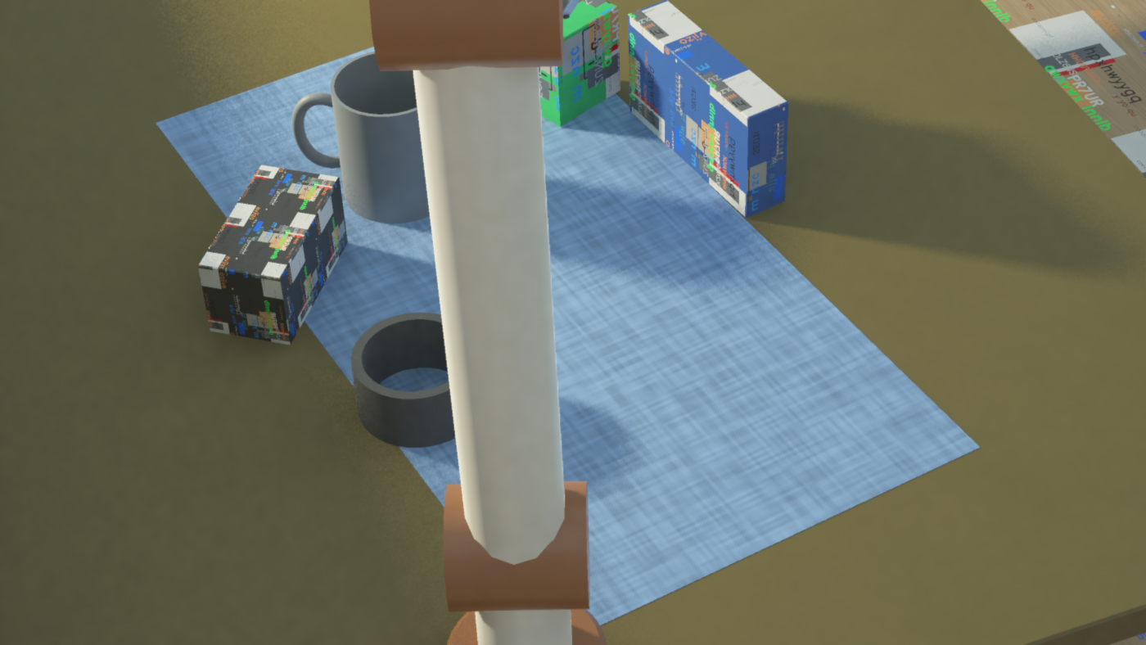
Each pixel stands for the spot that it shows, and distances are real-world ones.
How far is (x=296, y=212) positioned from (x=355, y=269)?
77mm

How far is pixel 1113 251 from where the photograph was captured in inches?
68.78

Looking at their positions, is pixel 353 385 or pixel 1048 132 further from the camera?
pixel 1048 132

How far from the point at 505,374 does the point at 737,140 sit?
0.600 m

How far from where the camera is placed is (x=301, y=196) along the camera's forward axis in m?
1.725

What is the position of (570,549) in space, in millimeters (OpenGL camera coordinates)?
(-2, -133, -1327)

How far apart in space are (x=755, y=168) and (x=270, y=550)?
493 mm

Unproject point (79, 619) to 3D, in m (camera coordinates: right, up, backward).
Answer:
(-0.327, -0.197, -1.505)

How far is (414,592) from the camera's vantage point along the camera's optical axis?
151.2 cm

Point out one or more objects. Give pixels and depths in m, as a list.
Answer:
- mug (372, 141): 1.749 m

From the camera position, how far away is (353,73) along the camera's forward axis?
1794 millimetres

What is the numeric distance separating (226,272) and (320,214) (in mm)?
92

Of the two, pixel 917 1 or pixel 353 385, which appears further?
pixel 917 1

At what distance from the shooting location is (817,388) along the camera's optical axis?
1.645m

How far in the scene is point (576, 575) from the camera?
1.330 metres

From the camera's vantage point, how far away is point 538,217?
1.134 m

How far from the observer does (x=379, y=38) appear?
101.3 centimetres

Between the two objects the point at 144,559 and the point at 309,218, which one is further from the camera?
the point at 309,218
